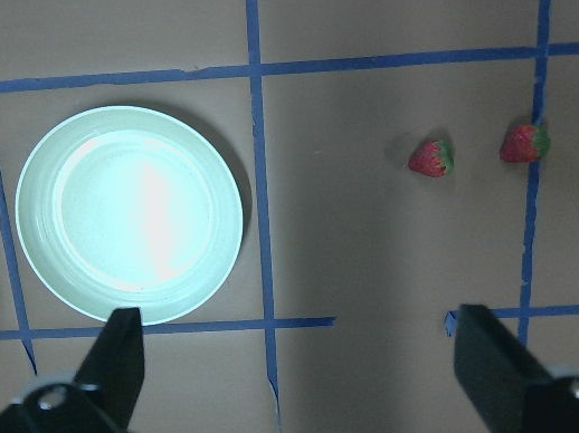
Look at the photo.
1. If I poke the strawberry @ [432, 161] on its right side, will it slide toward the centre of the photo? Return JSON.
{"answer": "yes"}
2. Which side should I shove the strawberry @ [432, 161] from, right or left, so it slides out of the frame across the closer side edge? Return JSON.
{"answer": "left"}
